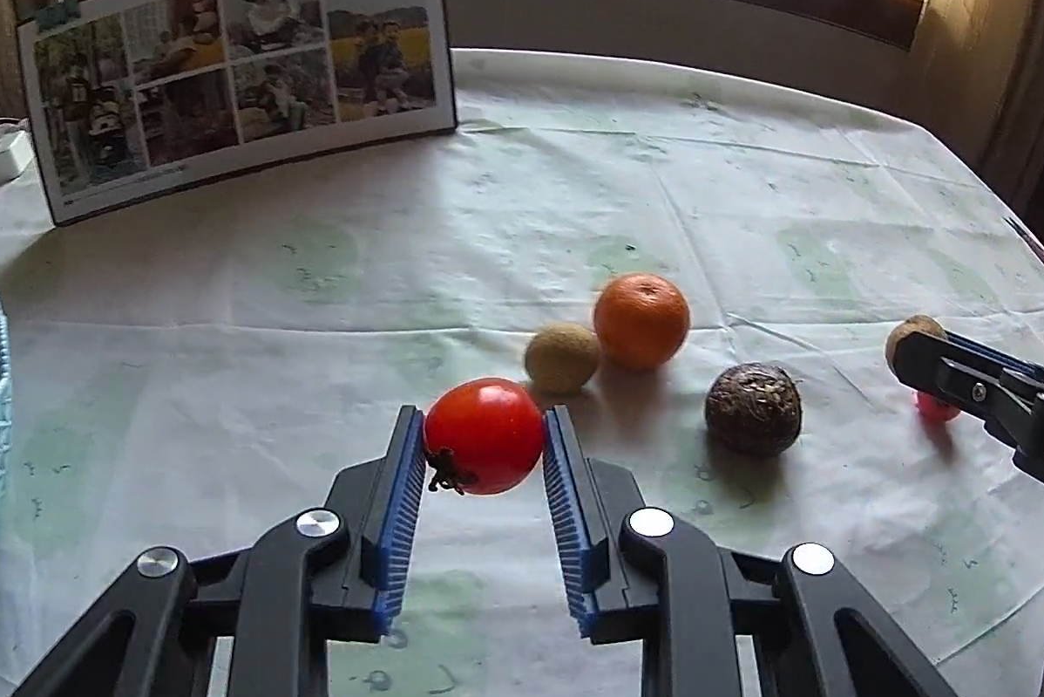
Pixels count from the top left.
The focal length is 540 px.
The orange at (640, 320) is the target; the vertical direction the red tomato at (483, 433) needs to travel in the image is up.
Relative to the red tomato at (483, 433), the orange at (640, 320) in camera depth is farther.
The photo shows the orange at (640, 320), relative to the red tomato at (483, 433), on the right.
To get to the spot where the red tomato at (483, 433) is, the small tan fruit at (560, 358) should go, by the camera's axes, 0.028 m to the left, 0.005 m down and 0.084 m back.
